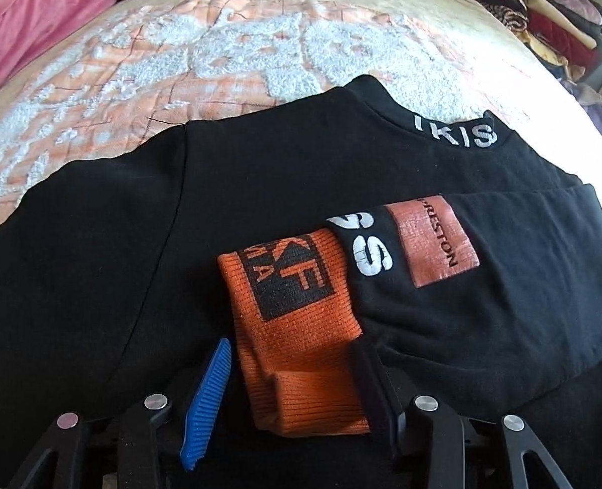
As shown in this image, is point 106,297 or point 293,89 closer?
point 106,297

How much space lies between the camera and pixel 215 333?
4.27 inches

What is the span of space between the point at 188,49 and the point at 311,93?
0.467ft

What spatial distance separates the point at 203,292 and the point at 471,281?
124 mm

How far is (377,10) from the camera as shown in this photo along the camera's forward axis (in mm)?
385

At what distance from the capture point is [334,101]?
17.8cm

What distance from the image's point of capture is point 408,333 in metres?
0.12

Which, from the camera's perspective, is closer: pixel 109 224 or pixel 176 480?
pixel 176 480

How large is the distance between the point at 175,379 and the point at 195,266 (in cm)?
5.0

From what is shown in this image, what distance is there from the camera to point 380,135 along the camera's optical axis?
0.18 meters

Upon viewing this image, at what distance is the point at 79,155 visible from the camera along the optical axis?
0.523 ft

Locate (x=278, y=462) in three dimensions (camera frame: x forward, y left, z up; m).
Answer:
(0.087, 0.007, -0.075)

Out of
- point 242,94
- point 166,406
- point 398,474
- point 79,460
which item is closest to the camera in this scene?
point 79,460

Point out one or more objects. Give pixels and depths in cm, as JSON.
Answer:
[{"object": "black sweatshirt", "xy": [88, 260], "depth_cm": 11.1}, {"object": "orange cuff", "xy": [294, 316], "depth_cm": 11.2}]

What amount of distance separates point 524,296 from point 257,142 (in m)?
0.17

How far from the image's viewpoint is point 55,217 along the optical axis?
114mm

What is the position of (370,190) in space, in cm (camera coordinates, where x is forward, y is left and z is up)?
(15.3, -3.5, 2.8)

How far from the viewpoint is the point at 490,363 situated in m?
0.12
